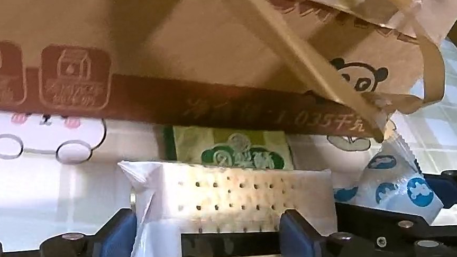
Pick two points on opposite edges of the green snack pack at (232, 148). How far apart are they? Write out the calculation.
True size ≈ 6.4 cm
Endpoints: (175, 145), (290, 152)
Size in pixels = √((290 − 175)² + (152 − 145)²) = 115 px
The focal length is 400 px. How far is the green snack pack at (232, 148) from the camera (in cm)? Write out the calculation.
Depth = focal length × true size / size in pixels = 400 × 6.4 / 115 = 22.3 cm
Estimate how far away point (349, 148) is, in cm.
26.0
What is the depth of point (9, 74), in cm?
18.1
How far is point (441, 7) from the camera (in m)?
0.188
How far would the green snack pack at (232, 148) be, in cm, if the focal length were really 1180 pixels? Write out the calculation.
Depth = focal length × true size / size in pixels = 1180 × 6.4 / 115 = 65.7 cm
